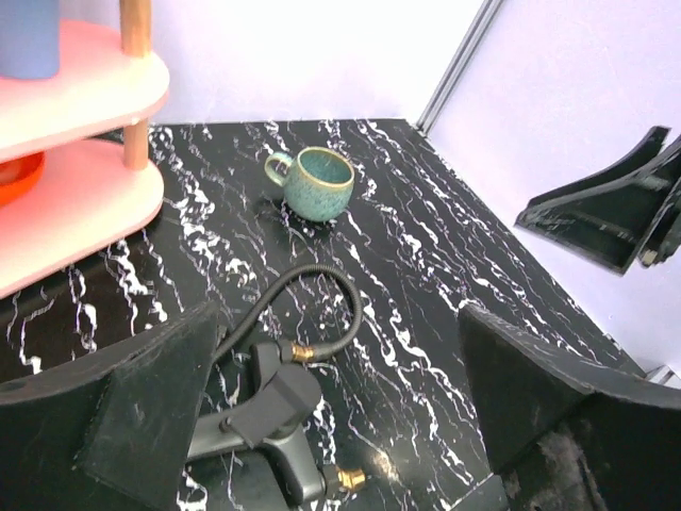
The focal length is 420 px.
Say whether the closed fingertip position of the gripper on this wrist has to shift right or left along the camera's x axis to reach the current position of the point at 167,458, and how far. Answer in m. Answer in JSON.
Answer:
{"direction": "left", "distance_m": 0.044}

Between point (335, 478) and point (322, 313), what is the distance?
21.5 cm

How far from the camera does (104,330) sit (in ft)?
1.483

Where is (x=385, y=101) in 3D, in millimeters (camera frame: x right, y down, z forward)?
(100, -362, 950)

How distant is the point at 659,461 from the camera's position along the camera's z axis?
2.25 inches

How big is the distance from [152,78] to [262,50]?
0.300 metres

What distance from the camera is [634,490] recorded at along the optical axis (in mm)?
64

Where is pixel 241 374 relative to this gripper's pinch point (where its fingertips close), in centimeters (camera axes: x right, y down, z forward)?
(-11.4, 11.2, 32.5)

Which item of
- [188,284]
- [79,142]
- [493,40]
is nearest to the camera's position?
[188,284]

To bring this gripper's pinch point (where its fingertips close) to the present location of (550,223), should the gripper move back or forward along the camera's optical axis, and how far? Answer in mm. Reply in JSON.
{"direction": "forward", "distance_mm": 156}

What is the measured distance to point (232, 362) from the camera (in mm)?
480

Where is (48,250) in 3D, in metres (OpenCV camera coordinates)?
(-0.330, -0.010, 0.462)

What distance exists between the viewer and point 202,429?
0.393m

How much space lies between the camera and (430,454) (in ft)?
1.611

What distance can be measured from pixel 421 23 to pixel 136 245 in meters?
0.690

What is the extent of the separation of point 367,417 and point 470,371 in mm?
388

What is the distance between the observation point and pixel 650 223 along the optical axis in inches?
10.66

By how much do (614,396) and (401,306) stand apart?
1.838 feet

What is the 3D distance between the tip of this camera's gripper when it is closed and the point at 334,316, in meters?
0.426

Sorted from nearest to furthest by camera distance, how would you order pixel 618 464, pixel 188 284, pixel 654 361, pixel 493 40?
pixel 618 464
pixel 188 284
pixel 654 361
pixel 493 40

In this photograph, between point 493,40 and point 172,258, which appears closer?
point 172,258

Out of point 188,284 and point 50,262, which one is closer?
point 50,262

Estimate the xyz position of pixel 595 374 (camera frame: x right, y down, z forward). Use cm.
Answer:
(5.3, 2.4, 8.6)

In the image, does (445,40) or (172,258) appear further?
(445,40)

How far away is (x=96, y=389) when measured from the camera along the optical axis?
0.248 ft

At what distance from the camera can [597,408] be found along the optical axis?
7.0 centimetres

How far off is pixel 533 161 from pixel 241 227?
24.42 inches
